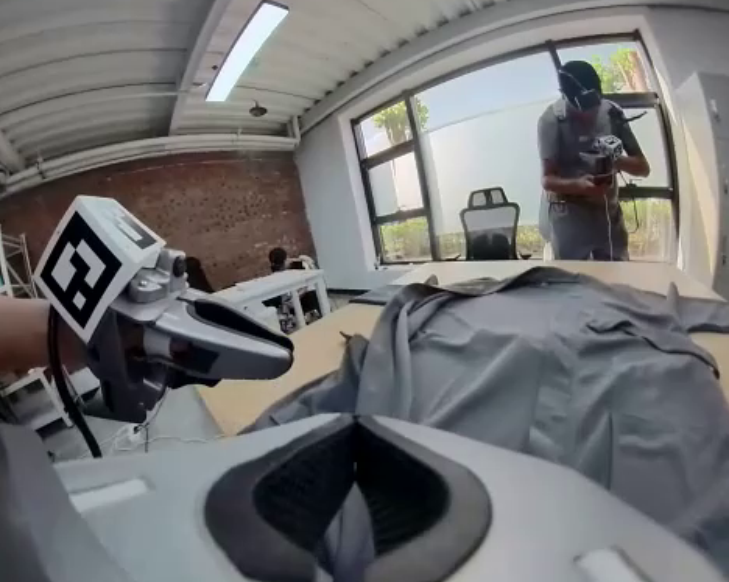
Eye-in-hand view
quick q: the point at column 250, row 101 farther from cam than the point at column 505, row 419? yep
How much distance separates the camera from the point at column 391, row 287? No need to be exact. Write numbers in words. seven hundred sixty-two millimetres
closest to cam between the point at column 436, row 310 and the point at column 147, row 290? the point at column 147, row 290
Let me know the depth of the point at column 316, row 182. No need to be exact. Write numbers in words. three thousand four hundred twenty-nine millimetres
